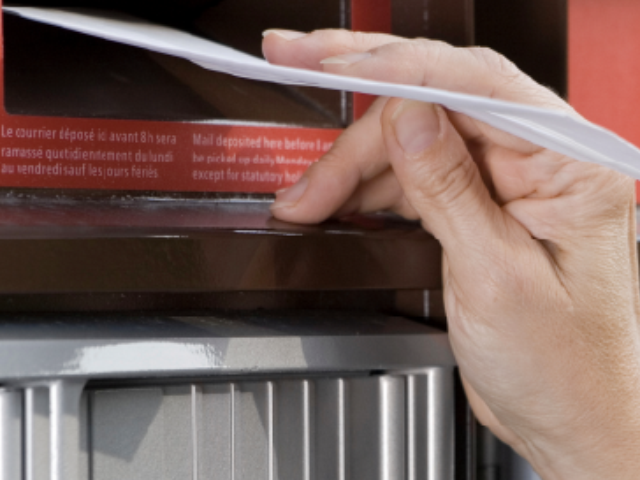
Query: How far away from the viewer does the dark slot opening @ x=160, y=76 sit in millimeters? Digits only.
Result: 636
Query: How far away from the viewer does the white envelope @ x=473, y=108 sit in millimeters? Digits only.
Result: 513
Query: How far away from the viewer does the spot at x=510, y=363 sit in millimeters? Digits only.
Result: 598
